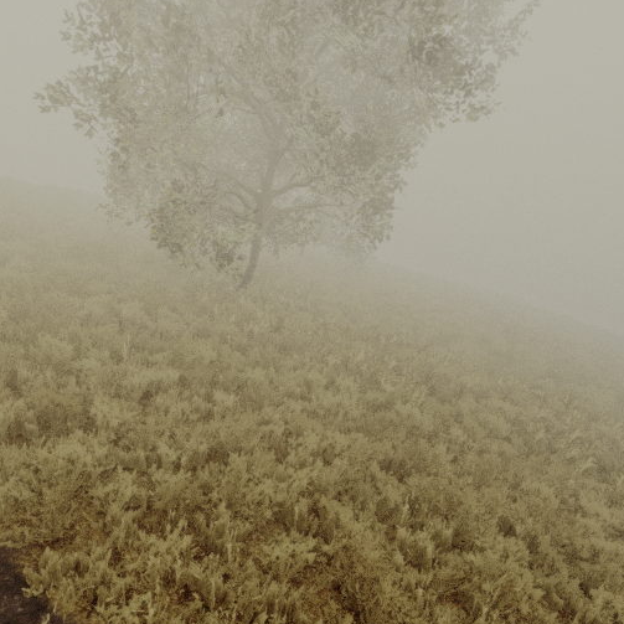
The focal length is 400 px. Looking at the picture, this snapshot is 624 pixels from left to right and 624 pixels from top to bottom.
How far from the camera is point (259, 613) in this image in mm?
3549

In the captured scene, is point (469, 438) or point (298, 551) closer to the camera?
point (298, 551)

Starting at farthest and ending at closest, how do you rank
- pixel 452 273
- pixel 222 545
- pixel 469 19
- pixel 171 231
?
pixel 452 273 → pixel 469 19 → pixel 171 231 → pixel 222 545

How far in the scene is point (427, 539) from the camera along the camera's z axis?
15.5 feet

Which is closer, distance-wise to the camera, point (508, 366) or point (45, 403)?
point (45, 403)

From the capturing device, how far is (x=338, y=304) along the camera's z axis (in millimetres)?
15659

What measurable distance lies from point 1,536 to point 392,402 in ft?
22.0

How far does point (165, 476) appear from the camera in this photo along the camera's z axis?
441 cm

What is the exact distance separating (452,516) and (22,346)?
23.6ft

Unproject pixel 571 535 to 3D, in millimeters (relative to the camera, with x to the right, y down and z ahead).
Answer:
(3525, 3058, 5496)

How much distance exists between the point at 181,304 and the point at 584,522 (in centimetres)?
925

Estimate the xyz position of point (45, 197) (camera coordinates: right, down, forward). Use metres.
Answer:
(-14.39, -6.11, 20.92)

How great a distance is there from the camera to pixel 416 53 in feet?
24.8

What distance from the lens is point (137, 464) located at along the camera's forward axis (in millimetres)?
4918

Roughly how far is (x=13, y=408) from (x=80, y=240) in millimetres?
12174

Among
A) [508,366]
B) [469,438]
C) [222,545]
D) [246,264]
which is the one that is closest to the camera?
[222,545]

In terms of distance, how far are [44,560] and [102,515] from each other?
2.58ft

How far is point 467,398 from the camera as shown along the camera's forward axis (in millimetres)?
9586

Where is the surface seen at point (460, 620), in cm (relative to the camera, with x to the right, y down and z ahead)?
(157, 329, 420)

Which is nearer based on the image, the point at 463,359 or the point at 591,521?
the point at 591,521

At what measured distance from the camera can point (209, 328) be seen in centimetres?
926

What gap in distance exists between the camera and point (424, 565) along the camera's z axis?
15.2 feet
